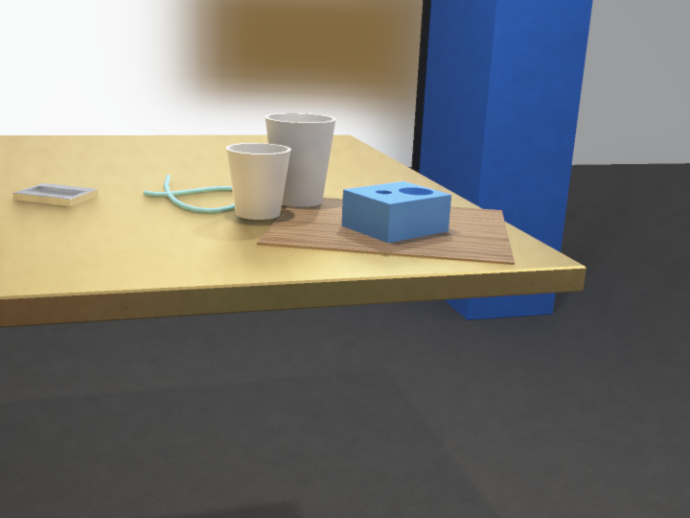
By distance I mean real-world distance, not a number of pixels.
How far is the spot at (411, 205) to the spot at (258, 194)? 18 cm
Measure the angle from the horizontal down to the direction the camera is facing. 17°
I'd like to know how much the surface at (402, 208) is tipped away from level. 90°
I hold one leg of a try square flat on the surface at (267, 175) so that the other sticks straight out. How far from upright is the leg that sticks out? 82°
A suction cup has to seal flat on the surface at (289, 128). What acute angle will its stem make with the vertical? 83°
